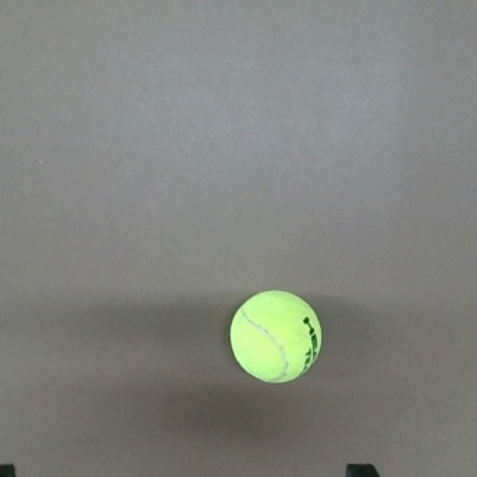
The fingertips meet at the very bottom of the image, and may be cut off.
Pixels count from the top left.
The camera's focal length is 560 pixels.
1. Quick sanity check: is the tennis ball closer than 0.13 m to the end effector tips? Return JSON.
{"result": false}
